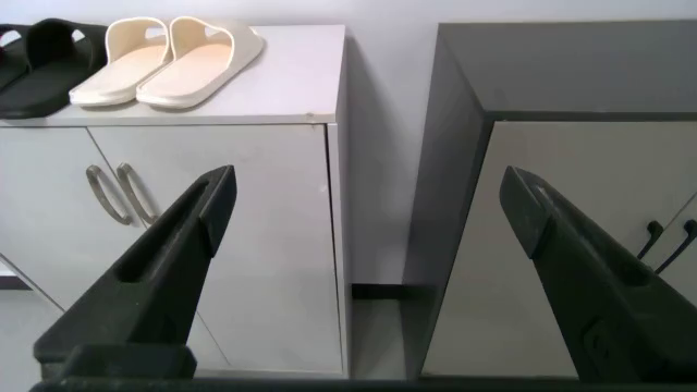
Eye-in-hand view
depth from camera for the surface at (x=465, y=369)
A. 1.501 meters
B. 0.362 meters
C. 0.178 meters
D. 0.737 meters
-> D.
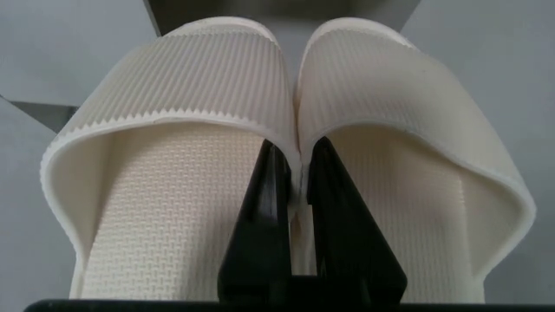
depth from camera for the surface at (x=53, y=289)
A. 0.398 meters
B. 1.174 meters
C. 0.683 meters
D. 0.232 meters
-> A.
